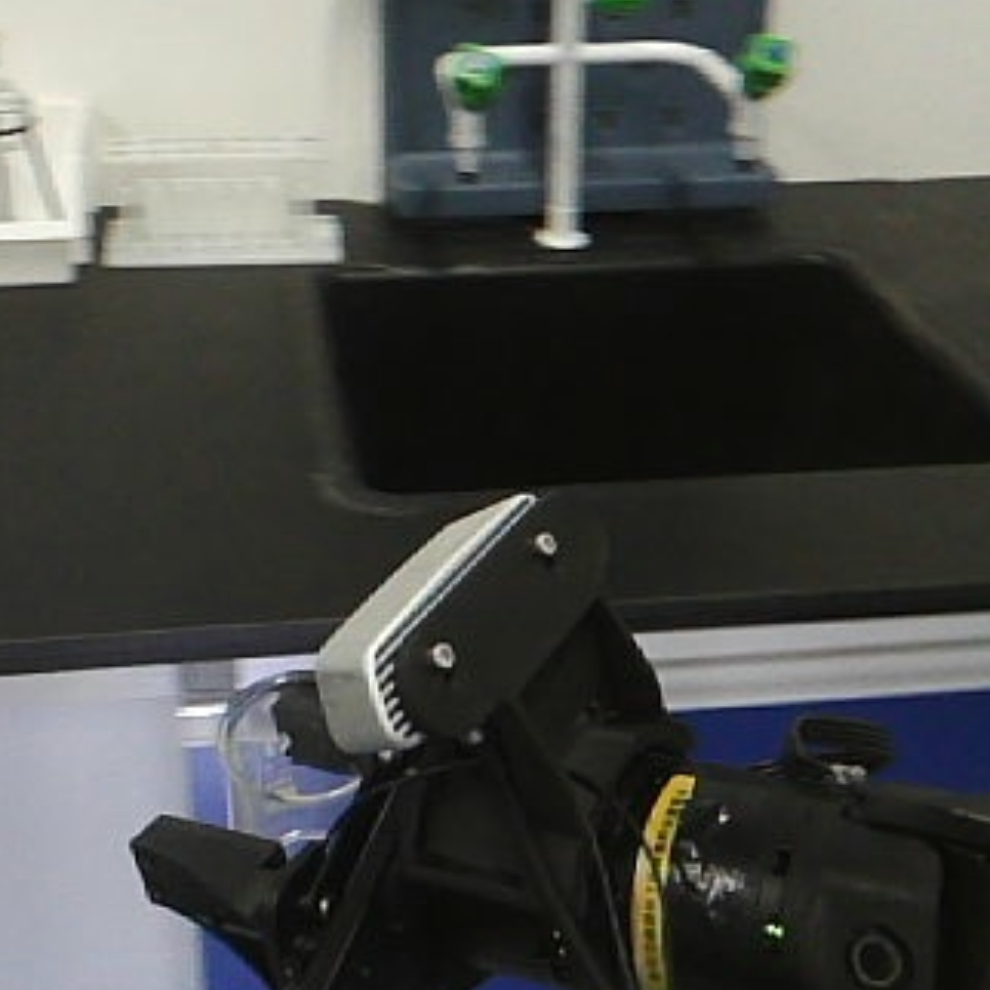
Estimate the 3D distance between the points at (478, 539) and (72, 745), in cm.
112.4
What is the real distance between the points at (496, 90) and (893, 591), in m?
0.728
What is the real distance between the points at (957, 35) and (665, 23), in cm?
34.1
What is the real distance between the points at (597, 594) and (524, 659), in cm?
3.2
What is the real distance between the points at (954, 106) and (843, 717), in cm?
86.0
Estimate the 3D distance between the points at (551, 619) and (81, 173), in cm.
125.5
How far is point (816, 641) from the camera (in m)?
1.010
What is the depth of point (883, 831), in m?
0.309
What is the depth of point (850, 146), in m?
1.633
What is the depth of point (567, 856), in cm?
32.9
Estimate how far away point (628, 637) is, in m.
0.356
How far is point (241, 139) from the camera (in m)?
1.537
